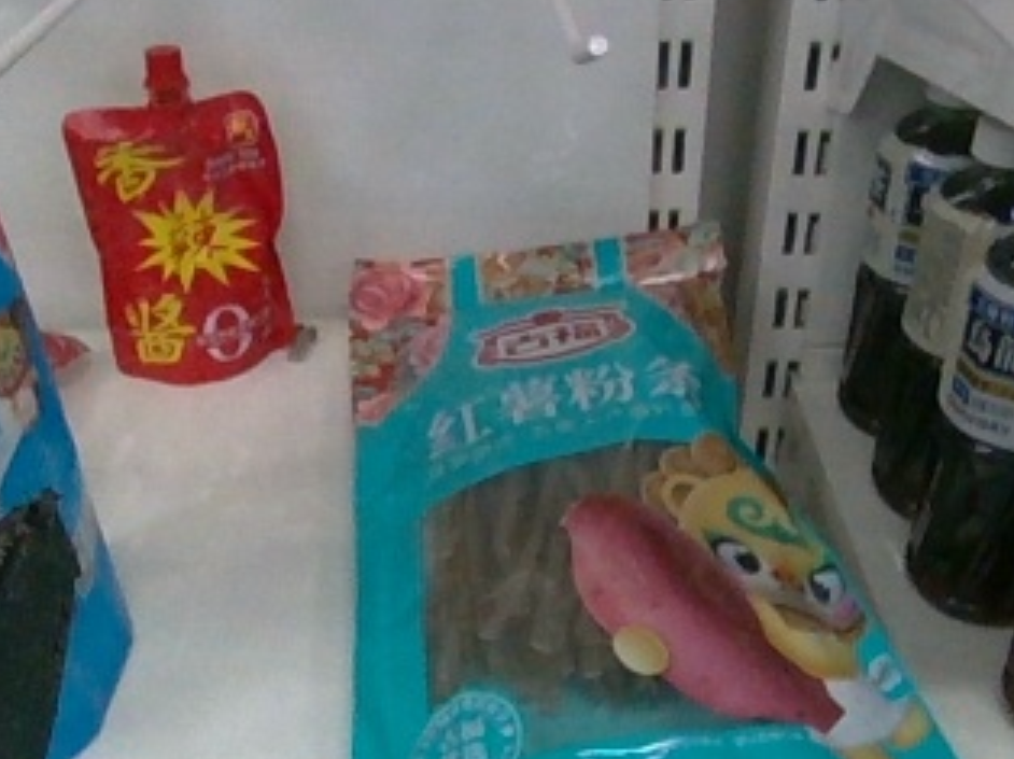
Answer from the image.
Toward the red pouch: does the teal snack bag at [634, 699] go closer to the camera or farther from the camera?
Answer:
farther
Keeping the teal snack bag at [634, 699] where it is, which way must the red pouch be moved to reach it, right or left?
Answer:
right
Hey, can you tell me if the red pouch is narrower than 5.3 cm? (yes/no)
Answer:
No
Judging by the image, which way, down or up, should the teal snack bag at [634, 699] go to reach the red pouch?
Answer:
up
